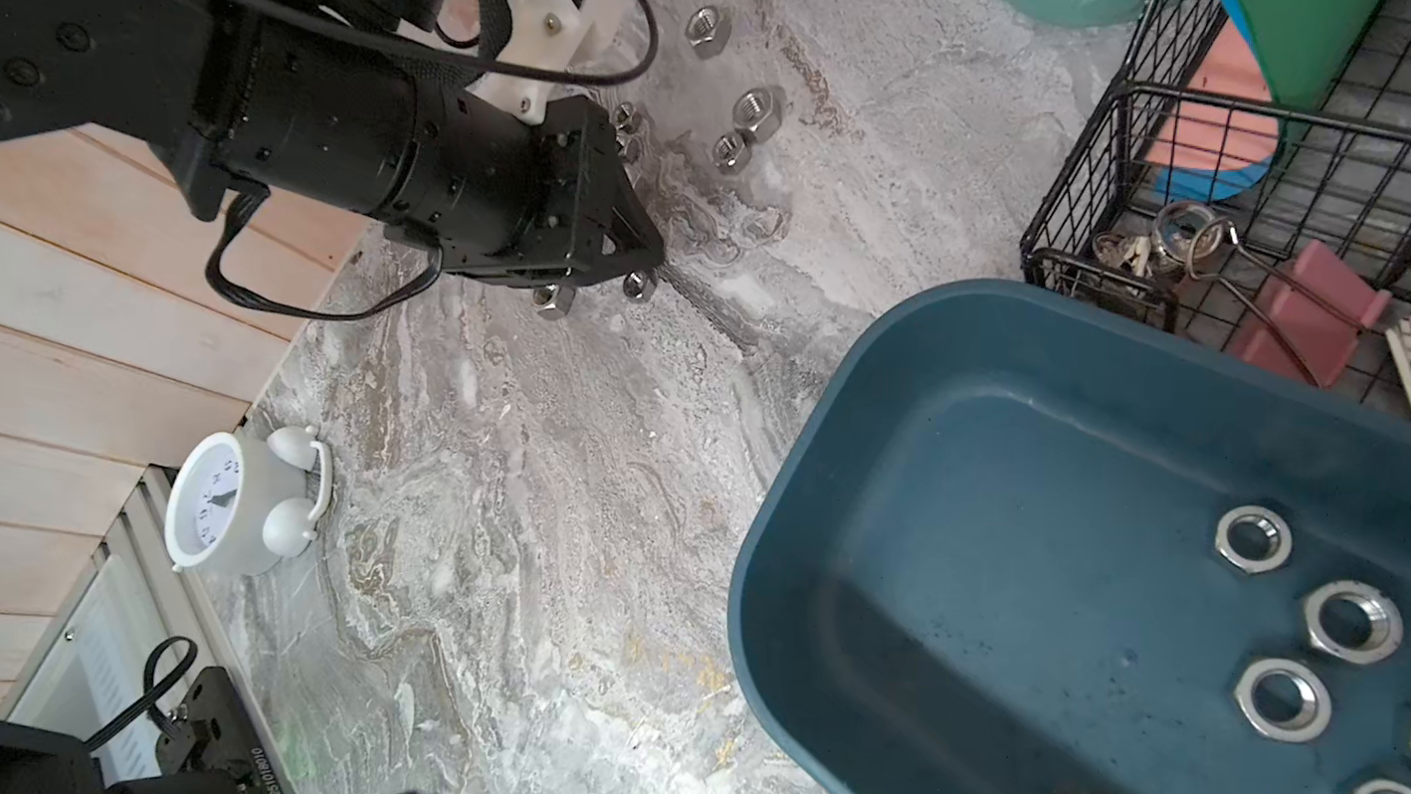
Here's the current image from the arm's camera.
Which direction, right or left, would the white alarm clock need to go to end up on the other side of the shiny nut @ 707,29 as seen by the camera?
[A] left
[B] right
[B] right
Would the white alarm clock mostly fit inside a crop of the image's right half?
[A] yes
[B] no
[B] no
